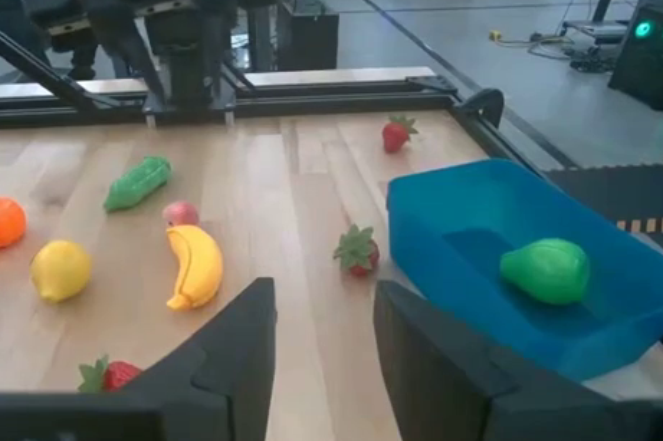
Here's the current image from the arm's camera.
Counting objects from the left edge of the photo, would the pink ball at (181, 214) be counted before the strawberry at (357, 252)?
Yes.
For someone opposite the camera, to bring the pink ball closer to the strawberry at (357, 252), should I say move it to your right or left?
Left.
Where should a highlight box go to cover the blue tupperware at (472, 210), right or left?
Right.
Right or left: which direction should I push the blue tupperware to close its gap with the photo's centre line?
Left.
